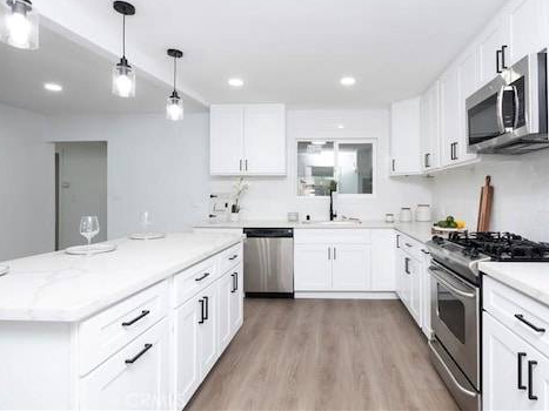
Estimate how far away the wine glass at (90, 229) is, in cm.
179.1
